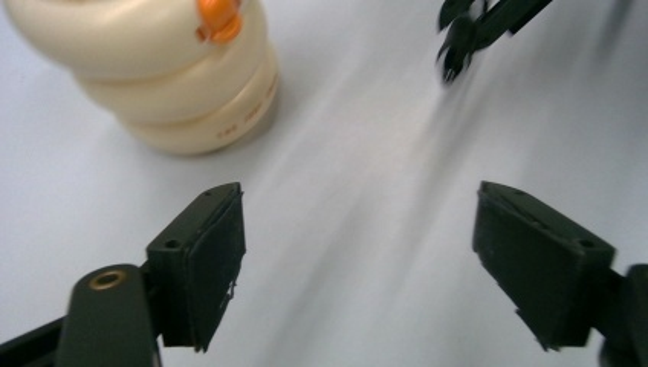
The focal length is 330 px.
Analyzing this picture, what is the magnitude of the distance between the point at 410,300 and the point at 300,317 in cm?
5.6

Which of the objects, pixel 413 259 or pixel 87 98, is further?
pixel 87 98

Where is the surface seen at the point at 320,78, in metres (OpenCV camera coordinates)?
(-0.003, -0.071, 0.225)

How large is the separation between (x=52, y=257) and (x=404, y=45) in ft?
0.84

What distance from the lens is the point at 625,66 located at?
0.21 metres

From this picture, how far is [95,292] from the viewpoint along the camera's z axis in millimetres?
60

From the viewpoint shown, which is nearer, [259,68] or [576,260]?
[576,260]

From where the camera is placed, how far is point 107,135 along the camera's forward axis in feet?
0.71

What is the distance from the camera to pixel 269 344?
162 millimetres

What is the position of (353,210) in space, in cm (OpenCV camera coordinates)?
(1.6, 1.5, 18.7)

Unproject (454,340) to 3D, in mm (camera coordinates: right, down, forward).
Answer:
(62, 75, 158)

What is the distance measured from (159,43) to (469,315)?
0.598 feet

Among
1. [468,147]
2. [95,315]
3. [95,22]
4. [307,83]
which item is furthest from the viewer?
[307,83]

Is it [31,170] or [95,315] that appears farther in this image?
[31,170]

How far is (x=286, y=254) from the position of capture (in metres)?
0.18

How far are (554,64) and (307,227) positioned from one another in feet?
0.64

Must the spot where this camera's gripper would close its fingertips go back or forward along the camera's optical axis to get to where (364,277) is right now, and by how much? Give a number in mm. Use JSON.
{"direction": "forward", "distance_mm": 59}

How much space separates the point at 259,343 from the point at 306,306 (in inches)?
1.13

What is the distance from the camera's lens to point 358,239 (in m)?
0.18

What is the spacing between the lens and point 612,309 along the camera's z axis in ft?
0.21

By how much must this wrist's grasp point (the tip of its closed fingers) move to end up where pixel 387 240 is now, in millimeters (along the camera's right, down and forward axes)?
(24, 23, 65)

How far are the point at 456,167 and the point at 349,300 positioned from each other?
9.8cm

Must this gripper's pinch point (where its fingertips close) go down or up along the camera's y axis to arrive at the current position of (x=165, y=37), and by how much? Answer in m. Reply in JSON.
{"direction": "up", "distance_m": 0.063}

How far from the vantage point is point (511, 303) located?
0.16 meters

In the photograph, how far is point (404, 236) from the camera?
17.9 centimetres

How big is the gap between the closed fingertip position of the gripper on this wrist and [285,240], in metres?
0.08

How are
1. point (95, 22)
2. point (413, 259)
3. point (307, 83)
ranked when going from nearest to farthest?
1. point (95, 22)
2. point (413, 259)
3. point (307, 83)
